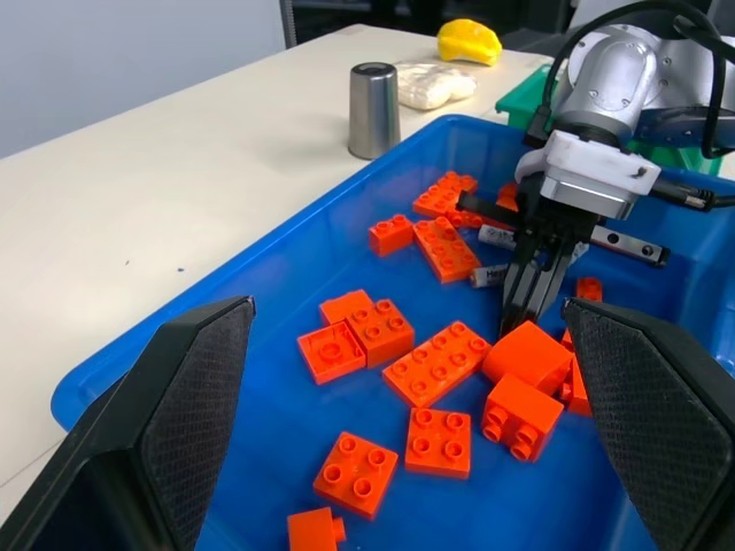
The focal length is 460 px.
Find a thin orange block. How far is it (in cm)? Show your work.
Location: (438, 447)
Edges: (436, 475), (444, 411)
Span in the image = sqrt((444 - 436)^2 + (475 - 411)^2) = 64 px
Physical span ≈ 3.1 cm
Distance from the camera = focal length * physical span / span in the image = 460 * 3.1 / 64 = 22.3 cm
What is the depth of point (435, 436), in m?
0.219
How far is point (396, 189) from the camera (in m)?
0.350
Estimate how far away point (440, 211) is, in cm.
36.0
